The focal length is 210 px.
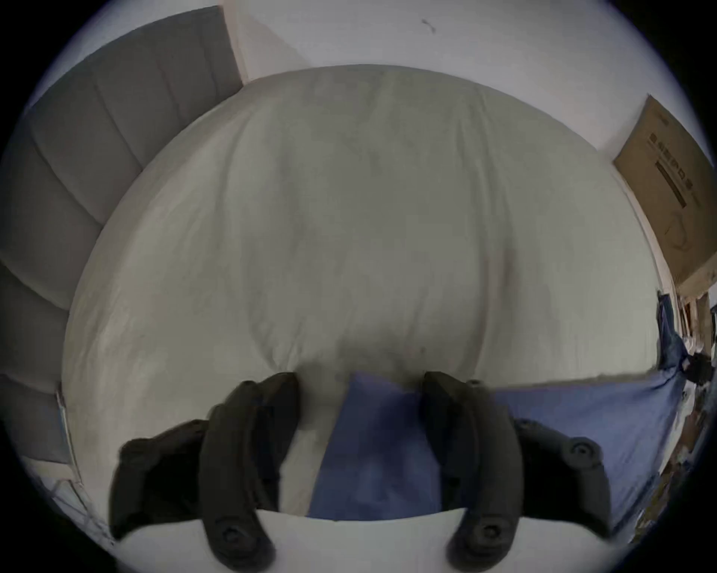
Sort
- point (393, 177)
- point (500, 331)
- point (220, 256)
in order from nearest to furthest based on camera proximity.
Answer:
point (500, 331) → point (220, 256) → point (393, 177)

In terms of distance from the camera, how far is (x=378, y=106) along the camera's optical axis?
22.0cm

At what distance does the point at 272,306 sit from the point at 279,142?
185 millimetres

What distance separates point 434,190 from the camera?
0.148 metres

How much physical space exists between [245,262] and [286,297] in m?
0.042

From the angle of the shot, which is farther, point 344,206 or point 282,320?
point 344,206

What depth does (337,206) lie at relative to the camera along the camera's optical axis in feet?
0.467

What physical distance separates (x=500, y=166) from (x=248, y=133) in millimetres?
303

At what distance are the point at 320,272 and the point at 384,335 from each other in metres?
0.051

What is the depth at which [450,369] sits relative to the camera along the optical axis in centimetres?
10.0

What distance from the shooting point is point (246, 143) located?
19.2cm

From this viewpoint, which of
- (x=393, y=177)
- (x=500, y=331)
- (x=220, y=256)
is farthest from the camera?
(x=393, y=177)

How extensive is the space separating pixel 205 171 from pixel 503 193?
1.019 feet

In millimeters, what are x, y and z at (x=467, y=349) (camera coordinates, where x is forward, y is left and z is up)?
(104, -60, -34)

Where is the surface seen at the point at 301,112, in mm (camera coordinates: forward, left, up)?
(219, 78, 239)

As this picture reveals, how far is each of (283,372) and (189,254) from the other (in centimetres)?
12.2

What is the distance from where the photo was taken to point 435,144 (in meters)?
0.177

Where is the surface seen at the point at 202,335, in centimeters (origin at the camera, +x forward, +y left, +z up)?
(11.0, 9.9, -3.1)

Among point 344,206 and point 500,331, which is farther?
point 344,206

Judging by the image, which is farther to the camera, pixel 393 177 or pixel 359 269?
pixel 393 177

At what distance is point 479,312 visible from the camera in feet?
0.365

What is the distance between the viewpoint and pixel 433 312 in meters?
0.112

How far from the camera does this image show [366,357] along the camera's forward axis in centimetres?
10.5
